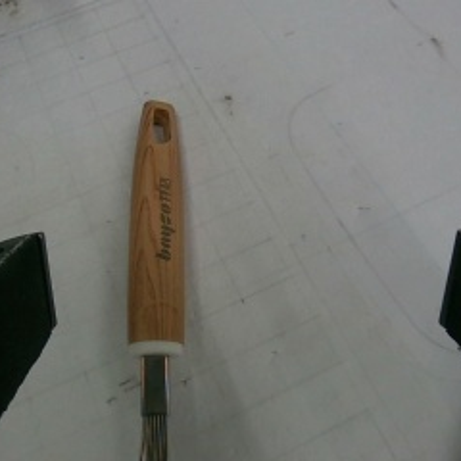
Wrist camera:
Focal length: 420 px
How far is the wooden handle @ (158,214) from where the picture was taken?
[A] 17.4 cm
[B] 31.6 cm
A
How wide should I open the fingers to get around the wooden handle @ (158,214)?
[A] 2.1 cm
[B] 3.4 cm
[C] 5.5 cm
A
